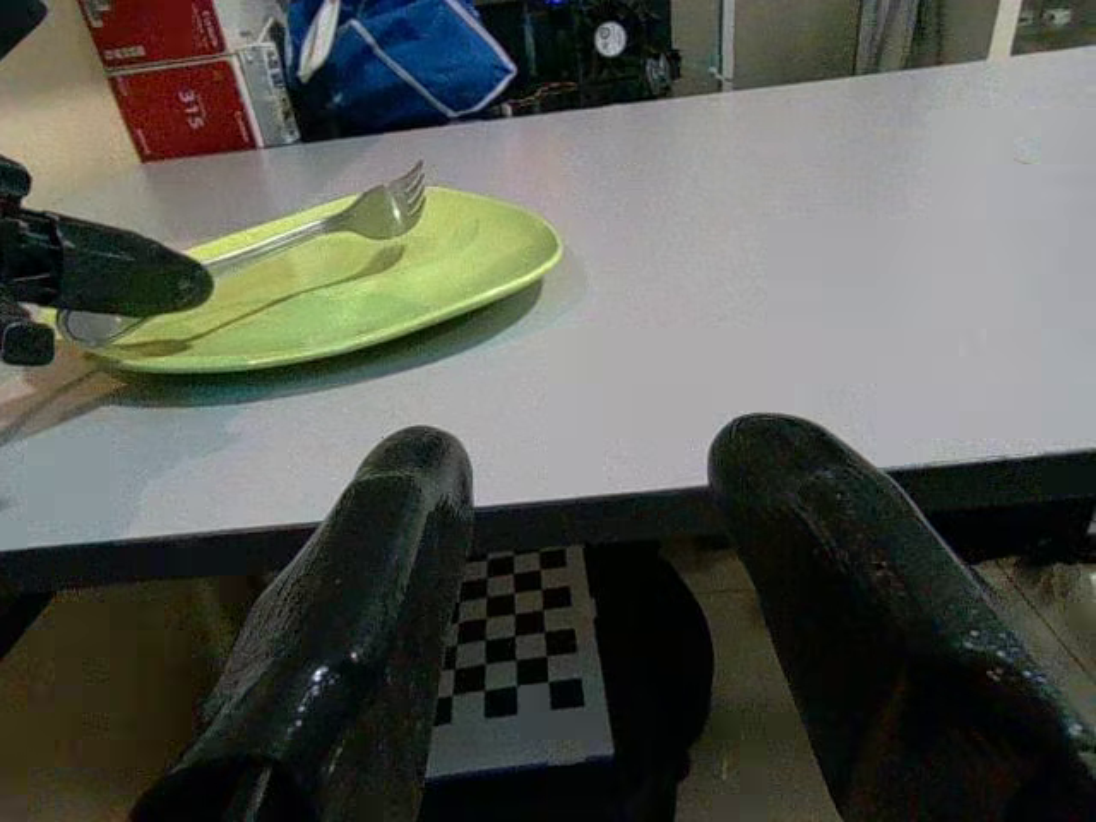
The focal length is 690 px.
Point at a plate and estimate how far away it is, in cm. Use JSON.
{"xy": [345, 291], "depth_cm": 31.9}
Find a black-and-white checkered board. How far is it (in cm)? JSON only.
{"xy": [523, 685], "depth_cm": 65.1}
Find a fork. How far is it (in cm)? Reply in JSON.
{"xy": [386, 213], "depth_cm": 33.9}
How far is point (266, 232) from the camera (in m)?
0.349
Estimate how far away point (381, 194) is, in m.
0.339
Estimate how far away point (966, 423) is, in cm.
18.3
